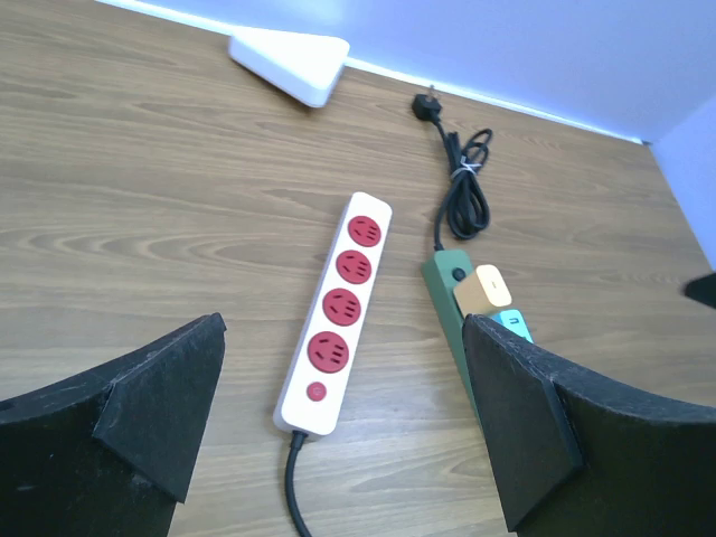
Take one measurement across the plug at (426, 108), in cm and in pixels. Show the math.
Real span ~ 3.9 cm
Edge pixels: (421, 94), (432, 121)
Span in pixels = sqrt((432 - 421)**2 + (121 - 94)**2) = 29 px
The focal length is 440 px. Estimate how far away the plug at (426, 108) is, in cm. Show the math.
Distance from the camera = focal length * real span / span in pixels = 440 * 3.9 / 29 = 59.2 cm
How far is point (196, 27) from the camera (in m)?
0.523
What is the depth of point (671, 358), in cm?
57.6
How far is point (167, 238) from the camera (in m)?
0.390
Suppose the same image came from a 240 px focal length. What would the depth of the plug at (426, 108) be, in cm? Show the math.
Distance from the camera = focal length * real span / span in pixels = 240 * 3.9 / 29 = 32.3 cm
